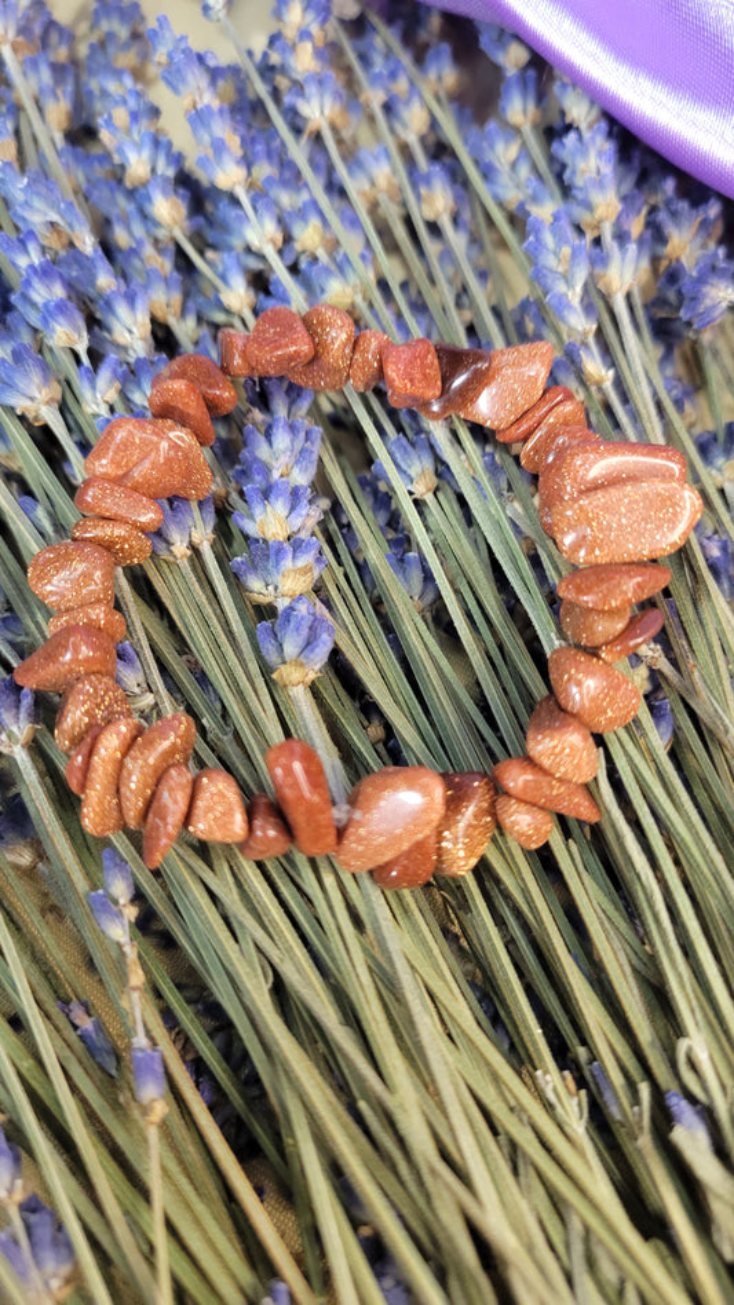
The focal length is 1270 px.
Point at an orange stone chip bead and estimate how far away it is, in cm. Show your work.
Location: (625, 522)
Edges: (552, 536), (703, 507)
Size in the image = sqrt((703 - 552)^2 + (536 - 507)^2) = 154 px
Actual size ≈ 1.6 cm
Depth = focal length * actual size / size in the image = 1270 * 1.6 / 154 = 13.2 cm
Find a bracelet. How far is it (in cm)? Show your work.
Location: (394, 800)
Edges: (19, 684), (697, 508)
Size in the image = sqrt((697 - 19)^2 + (684 - 508)^2) = 700 px
Actual size ≈ 7.3 cm
Depth = focal length * actual size / size in the image = 1270 * 7.3 / 700 = 13.2 cm
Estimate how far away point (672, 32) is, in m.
0.160
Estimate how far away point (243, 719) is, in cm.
13.5
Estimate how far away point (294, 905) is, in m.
0.129
